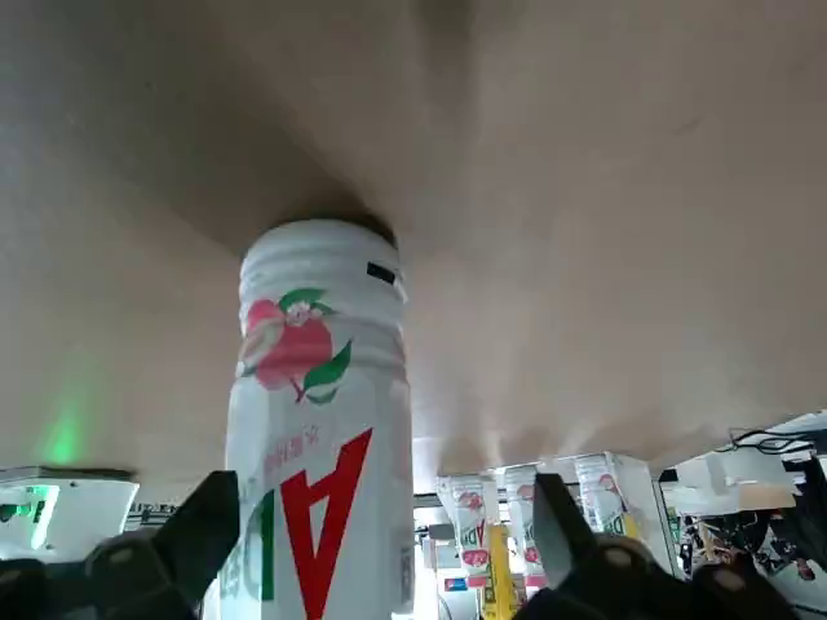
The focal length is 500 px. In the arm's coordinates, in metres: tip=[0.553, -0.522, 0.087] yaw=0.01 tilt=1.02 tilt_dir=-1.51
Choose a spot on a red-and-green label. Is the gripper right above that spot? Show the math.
Red-and-green label: pixel (318, 451)
Where the gripper would land: (389, 479)
Error right in the picture ~ -0.020 m
Error up in the picture ~ 0.010 m
Picture right, in the arm's axes = (cos(yaw), sin(yaw)) = (cos(0.01), sin(0.01)) = (1.000, 0.010)
Picture up, in the arm's axes = (-sin(yaw), cos(yaw)) = (-0.010, 1.000)
Move = error right * picture right + error up * picture up = -0.020 * (1.000, 0.010) + 0.010 * (-0.010, 1.000) = (-0.020, 0.010) m
Target = tip + move = (0.553, -0.522) + (-0.020, 0.010) = (0.533, -0.512) m
Length of the move = sqrt((-0.020)**2 + 0.010**2) = 0.022 m
Lined up (within 0.02 m)? 0.022 >= 0.02, so no
